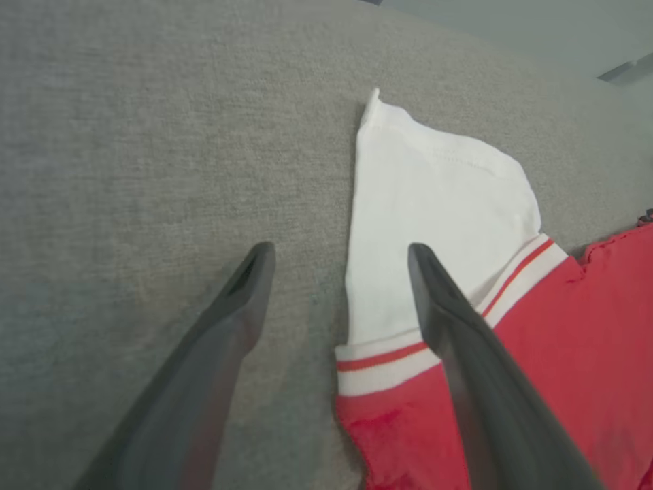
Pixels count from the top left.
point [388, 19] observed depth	20 cm
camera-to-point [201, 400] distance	6 cm
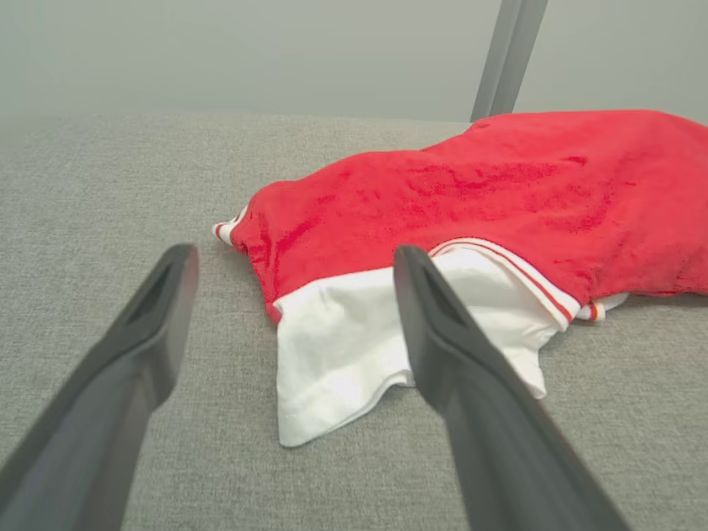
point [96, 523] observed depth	6 cm
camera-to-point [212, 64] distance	71 cm
